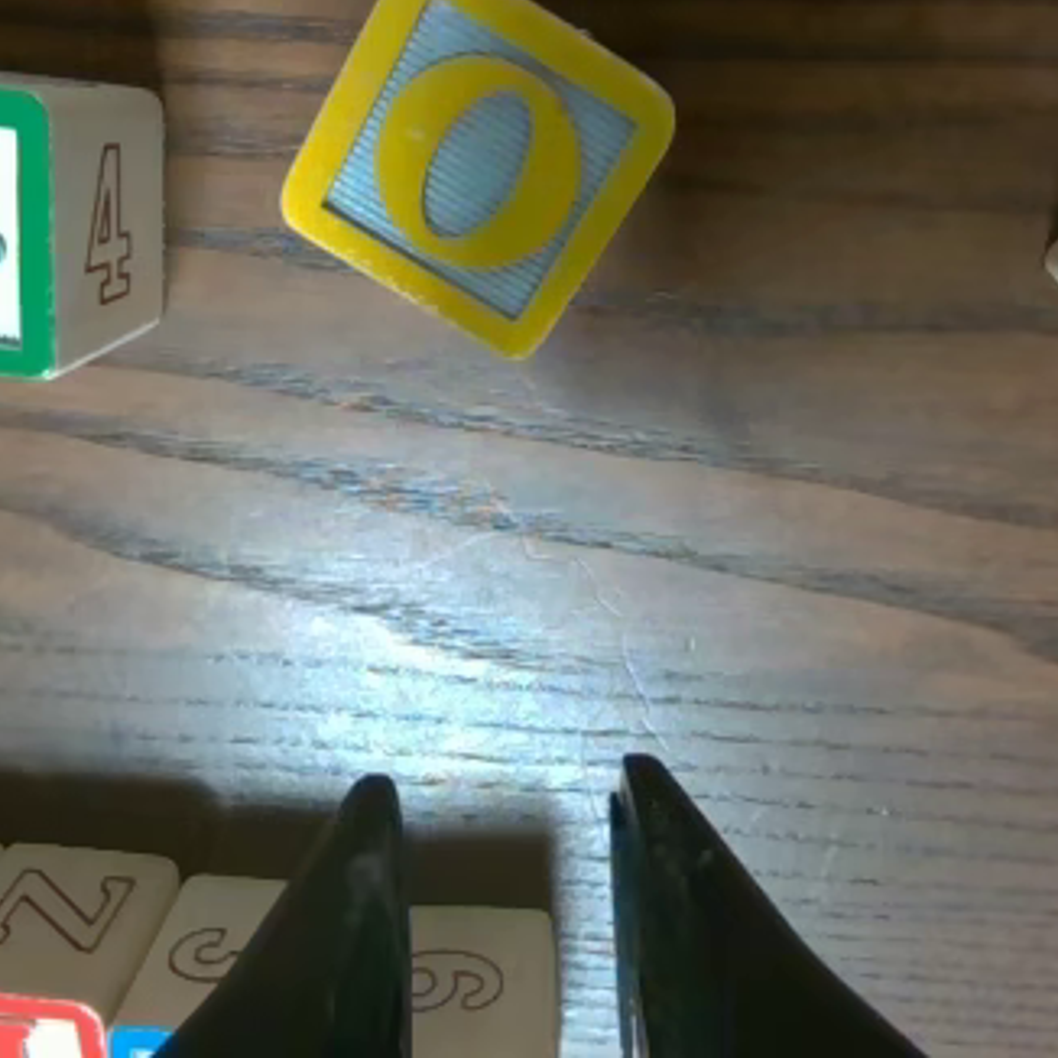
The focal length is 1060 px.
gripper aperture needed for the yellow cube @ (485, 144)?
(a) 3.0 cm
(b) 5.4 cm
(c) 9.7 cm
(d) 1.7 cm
a

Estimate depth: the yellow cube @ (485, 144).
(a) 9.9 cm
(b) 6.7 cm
a

